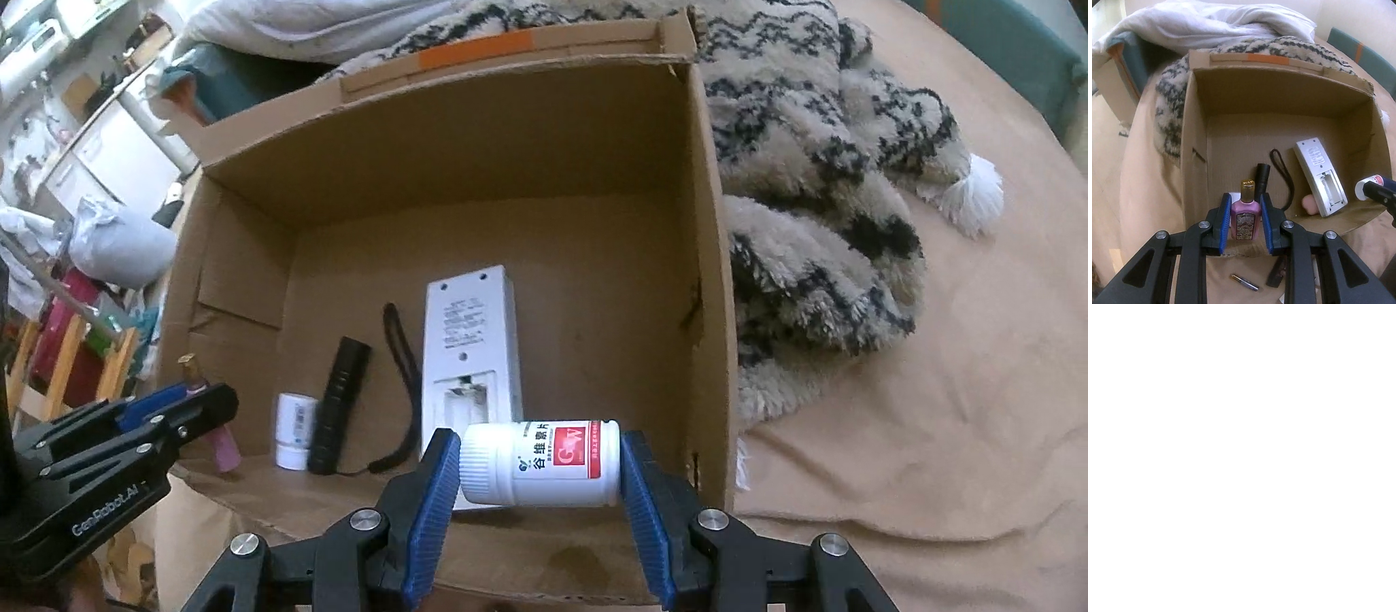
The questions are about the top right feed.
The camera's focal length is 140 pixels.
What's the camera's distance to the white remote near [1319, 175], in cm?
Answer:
Depth: 18.4 cm.
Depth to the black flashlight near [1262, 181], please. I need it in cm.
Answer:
Approximately 19.4 cm.
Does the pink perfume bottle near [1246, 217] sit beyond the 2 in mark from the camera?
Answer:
Yep
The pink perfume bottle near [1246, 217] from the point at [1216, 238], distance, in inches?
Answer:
roughly 1.7 in
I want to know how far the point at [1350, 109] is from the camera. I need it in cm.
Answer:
About 20.9 cm from the camera.
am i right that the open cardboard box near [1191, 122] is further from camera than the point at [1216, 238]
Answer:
Yep
